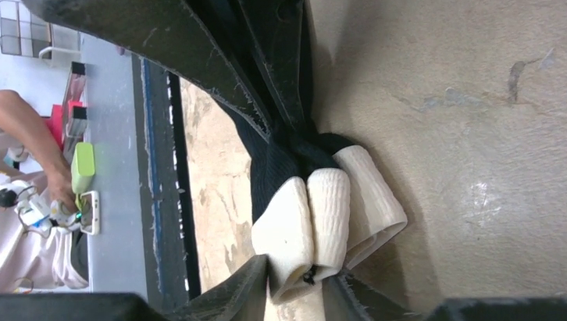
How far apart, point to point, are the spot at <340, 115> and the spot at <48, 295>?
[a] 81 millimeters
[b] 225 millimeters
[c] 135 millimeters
c
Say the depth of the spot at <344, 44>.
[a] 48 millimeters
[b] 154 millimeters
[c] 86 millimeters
b
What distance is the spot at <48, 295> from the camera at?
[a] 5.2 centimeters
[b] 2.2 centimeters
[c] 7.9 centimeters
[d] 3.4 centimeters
d
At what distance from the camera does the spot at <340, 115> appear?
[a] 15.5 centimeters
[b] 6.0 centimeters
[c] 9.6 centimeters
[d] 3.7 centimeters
a
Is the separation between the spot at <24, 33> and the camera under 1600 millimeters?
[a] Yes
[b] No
b
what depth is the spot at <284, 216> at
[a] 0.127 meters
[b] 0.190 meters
a
